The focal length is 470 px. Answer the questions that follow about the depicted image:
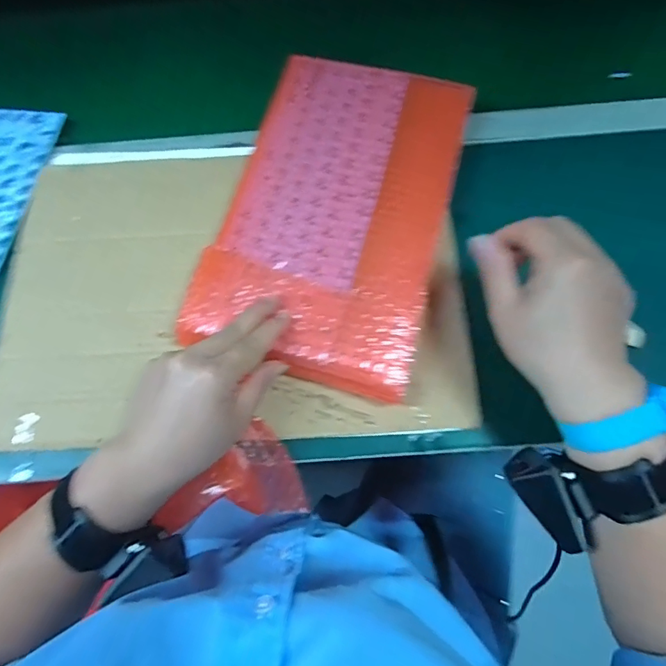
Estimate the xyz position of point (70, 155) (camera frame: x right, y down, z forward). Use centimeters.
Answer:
(-26.9, -18.2, 46.8)

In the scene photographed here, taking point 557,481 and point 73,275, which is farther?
point 73,275

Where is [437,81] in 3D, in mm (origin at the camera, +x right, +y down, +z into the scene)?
(105, -254, 465)

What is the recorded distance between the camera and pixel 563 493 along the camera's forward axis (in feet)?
1.022

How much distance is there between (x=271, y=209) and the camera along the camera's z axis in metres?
0.413

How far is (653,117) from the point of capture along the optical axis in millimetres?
484

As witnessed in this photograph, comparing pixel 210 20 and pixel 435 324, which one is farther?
pixel 210 20

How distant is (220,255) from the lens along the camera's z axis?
397 millimetres

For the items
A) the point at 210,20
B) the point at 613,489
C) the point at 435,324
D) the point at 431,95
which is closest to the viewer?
the point at 613,489

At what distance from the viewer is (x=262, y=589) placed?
0.274 m

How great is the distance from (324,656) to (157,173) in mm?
466

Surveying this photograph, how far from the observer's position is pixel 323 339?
1.222ft

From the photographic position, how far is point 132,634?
0.241 metres

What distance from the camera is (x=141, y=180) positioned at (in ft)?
1.635

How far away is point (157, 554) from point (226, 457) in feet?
0.256

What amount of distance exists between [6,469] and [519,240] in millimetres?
434

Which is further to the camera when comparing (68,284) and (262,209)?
(68,284)

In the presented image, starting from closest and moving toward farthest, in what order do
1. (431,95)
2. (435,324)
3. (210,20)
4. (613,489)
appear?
(613,489), (435,324), (431,95), (210,20)

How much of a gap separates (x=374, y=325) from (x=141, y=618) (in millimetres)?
241

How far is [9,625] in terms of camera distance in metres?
0.319

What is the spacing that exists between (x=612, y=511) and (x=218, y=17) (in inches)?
33.71

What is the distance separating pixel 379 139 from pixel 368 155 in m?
0.021

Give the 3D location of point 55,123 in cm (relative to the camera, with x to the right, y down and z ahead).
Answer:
(-29.9, -22.5, 49.0)
